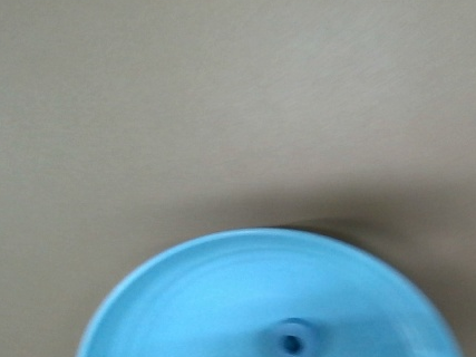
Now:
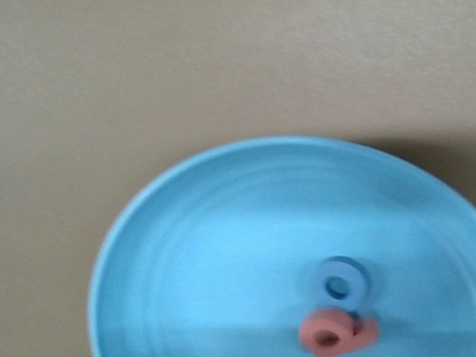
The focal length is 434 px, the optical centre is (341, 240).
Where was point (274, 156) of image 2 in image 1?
[231, 243]
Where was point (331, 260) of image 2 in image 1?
[285, 322]
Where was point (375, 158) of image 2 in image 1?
[311, 239]
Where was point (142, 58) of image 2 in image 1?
[113, 171]
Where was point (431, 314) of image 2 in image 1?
[372, 356]
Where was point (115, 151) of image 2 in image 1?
[91, 247]
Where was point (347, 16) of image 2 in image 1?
[279, 130]
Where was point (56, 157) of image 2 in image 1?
[37, 258]
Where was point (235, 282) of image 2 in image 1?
[204, 349]
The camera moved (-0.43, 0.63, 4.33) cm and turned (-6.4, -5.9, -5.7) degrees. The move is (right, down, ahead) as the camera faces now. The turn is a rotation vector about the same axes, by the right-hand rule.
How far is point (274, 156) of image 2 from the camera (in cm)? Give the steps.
Same point in image 1: (231, 243)
Lens distortion: small
Without the rotation = (231, 243) rotated by (6.4, 5.9, 5.7) degrees = (280, 186)
Shift in y = 186 - 156 = 30 px
Pixels from centre = 186 - 240 = -54 px
Depth = (focal length × move down - pixels from centre × move ahead) / shift = (434 × 0.63 - (-54) × 4.33) / 30 = (273.42 - (-233.82)) / 30 = 507.24 / 30 = 16.9 cm
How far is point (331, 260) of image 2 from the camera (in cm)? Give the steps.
Same point in image 1: (285, 322)
Lens distortion: small
Without the rotation = (285, 322) rotated by (6.4, 5.9, 5.7) degrees = (325, 269)
Shift in y = 269 - 260 = 9 px, too small to triangulate
Depth ≈ 18.8 cm
